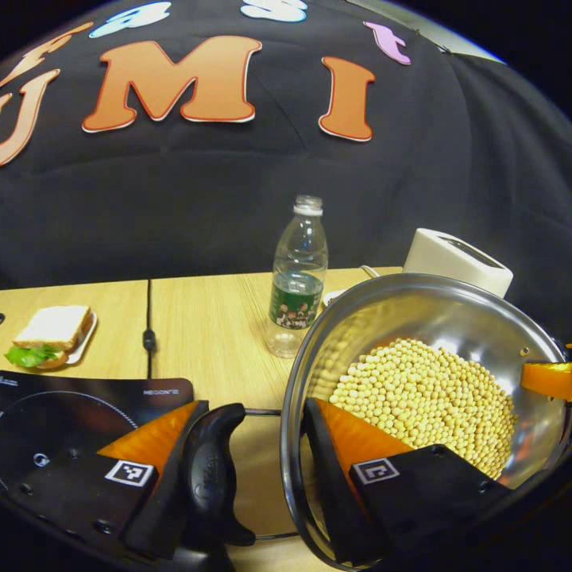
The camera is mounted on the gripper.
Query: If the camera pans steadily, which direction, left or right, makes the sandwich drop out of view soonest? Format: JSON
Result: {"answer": "right"}
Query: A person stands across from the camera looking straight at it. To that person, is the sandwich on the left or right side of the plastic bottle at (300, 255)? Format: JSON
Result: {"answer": "right"}
